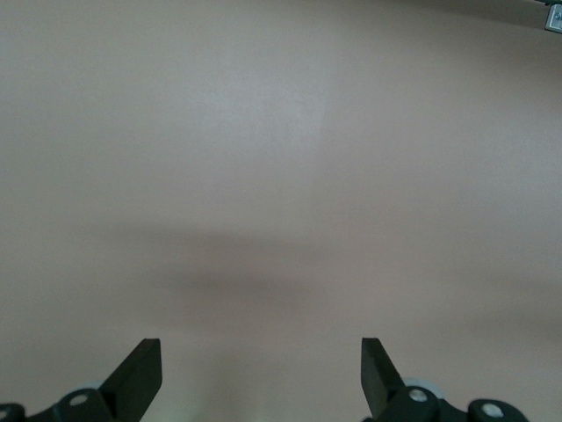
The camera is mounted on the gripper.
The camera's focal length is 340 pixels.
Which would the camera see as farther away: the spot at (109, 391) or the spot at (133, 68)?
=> The spot at (133, 68) is deeper.
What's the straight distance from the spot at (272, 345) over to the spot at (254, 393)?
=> Around 10.8 cm.
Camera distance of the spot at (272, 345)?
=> Roughly 66.7 cm from the viewpoint.
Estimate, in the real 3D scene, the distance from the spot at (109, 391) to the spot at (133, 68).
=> About 57.6 cm, straight-line.
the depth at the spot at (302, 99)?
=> Looks like 59.9 cm.
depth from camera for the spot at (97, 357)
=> It's 63.3 cm away.
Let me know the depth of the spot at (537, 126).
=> 65.3 cm from the camera.
